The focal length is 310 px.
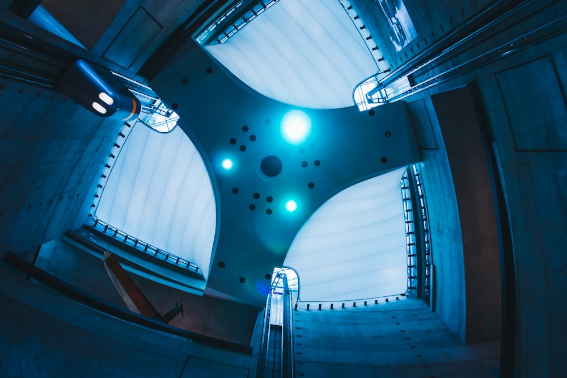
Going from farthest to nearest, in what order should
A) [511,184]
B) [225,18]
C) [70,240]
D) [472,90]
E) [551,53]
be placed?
[70,240] → [225,18] → [472,90] → [511,184] → [551,53]

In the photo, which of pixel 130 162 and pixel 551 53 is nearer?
pixel 551 53

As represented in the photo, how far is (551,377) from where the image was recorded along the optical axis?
12.8 feet

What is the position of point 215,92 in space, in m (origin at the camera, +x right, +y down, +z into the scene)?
(-1.88, -2.65, 8.53)

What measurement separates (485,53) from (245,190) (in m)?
6.72

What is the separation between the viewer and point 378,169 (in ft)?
28.0

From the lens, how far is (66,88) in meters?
5.44

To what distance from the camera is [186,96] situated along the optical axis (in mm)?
8398

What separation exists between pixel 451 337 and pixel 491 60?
605 cm

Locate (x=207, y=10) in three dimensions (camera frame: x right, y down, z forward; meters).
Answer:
(-1.72, -4.05, 7.04)

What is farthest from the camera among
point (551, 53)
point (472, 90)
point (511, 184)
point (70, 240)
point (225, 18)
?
point (70, 240)

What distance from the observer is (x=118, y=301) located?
9.68 meters

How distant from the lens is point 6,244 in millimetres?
6324

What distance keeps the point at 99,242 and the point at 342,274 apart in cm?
812

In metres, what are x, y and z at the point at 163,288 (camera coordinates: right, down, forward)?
(-3.71, 3.08, 9.58)

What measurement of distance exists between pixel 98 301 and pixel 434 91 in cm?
743

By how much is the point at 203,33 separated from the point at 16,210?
571 cm

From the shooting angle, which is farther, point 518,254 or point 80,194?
point 80,194

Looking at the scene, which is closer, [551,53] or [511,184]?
[551,53]

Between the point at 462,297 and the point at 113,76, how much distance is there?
8.92m

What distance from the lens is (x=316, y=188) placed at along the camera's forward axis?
9.19 metres

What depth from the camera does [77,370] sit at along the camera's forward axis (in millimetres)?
4441

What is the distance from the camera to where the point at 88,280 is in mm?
9547
